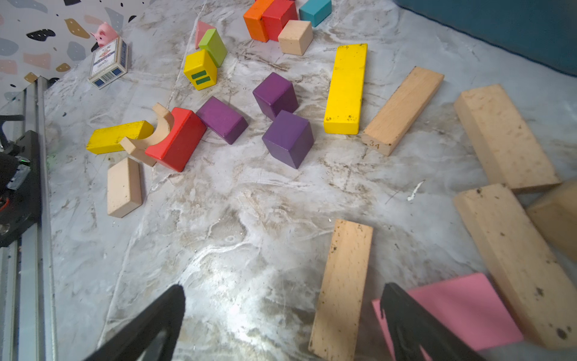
Mirror this picture across its vertical midline: is the pink block located at [456, 309] now left or right of centre?
Left
Is pulling the pink block located at [456, 309] to the left in the photo a way to move it away from the red arch block located at [178, 140]?
No
For an observer way out past the pink block located at [456, 309] and the long yellow bar, facing the camera, which would be the background object, the long yellow bar or the pink block located at [456, 309]?
The pink block
Mirror the photo across its vertical centre line. From the red arch block located at [178, 140], which way is the long yellow bar now, left or right?
Left
Going from the bottom of the image toward the top, which do you get to later: the long yellow bar or the pink block located at [456, 309]?
The long yellow bar
